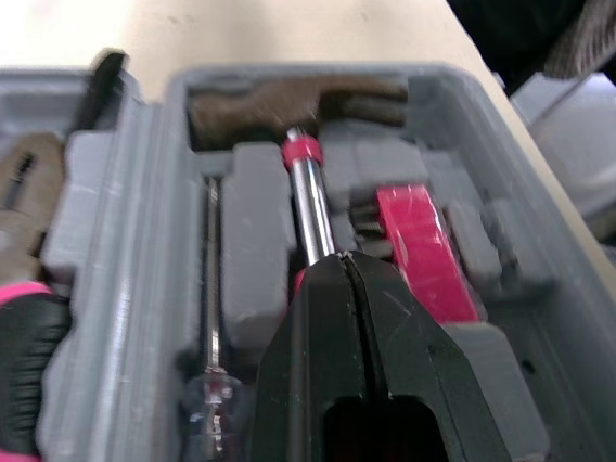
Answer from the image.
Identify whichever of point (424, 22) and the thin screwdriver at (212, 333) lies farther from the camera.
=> point (424, 22)
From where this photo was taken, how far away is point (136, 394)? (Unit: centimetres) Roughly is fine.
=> 9 centimetres
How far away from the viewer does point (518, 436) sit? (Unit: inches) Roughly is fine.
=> 4 inches
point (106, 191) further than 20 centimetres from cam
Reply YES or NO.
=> NO
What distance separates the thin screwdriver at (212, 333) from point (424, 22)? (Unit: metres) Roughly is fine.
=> 0.20 metres
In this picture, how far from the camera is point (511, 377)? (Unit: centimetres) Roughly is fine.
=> 10 centimetres
